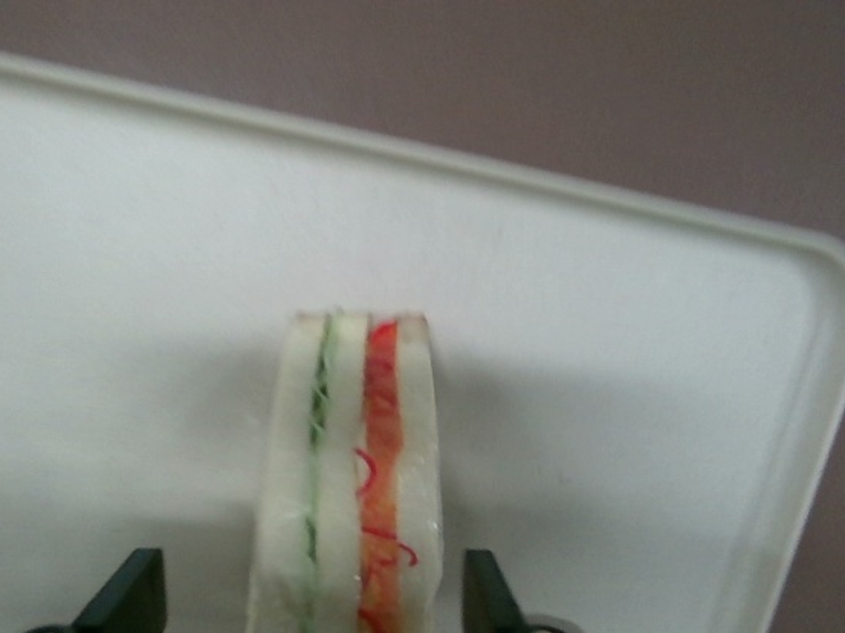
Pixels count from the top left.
Prompt: Which way to the cream tray @ column 69, row 306 from the tool tip, left or right? Answer in JSON.
Response: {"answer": "left"}

Prompt: Determine how far the end effector tips are from the sandwich @ column 346, row 522. Measure in cm. Answer in JSON.
Response: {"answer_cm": 2.4}

Prompt: How far forward, along the gripper's axis, is the cream tray @ column 69, row 306 from the tips of the jaws? Measure in cm. Answer in JSON.
Response: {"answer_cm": 5.0}

Prompt: Vertically, in the gripper's view, how far is the cream tray @ column 69, row 306 from the jaws' center line? Measure in cm. Answer in JSON. Count up as positive.
Response: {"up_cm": 6.8}

